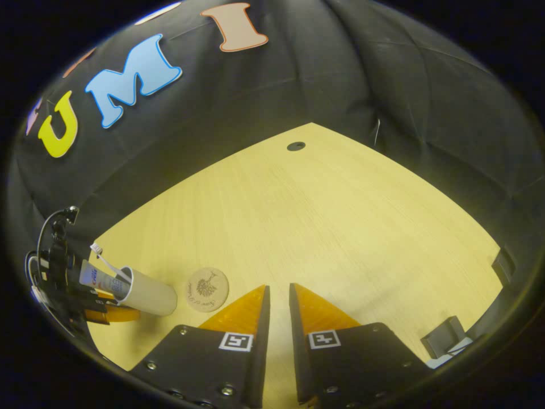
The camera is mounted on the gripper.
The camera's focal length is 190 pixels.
Operator: How far does the camera sit from the spot at pixel column 264, row 88? Answer in mm.
Robot: 506 mm
Operator: Pick the farther one: the spot at pixel column 141, row 166 or the spot at pixel column 245, row 207.
Robot: the spot at pixel column 141, row 166
Operator: How distant is the spot at pixel column 244, row 240 from the spot at pixel column 245, row 207? Answer in mm.
Robot: 100 mm
Operator: Say whether the spot at pixel column 218, row 235 is located less than 590 mm from the camera that shot this.
Robot: yes
Operator: I want to know how far the spot at pixel column 379, row 129 is from the camera. Answer in mm.
Robot: 595 mm
Operator: How far away does the spot at pixel column 391, row 138 sit from the point where this was shot? Answer in mm.
Robot: 554 mm
Operator: Find the distance between the spot at pixel column 244, row 240 and the camera. Answer in mm.
Robot: 318 mm
